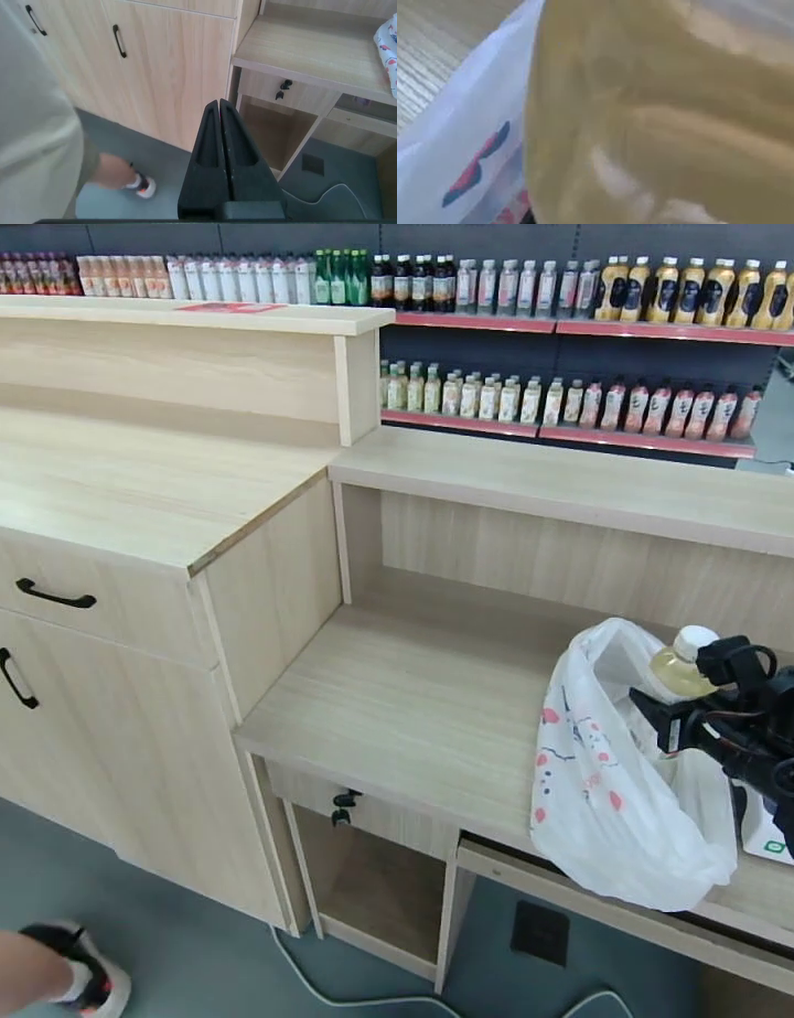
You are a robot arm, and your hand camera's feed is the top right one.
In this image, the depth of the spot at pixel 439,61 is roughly 28.6 cm.
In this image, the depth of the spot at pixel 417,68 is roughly 28.6 cm.
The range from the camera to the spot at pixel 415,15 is 30.8 cm.
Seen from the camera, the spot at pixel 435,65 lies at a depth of 28.5 cm.
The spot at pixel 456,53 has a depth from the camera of 28.8 cm.
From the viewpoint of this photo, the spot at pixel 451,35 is 29.6 cm away.
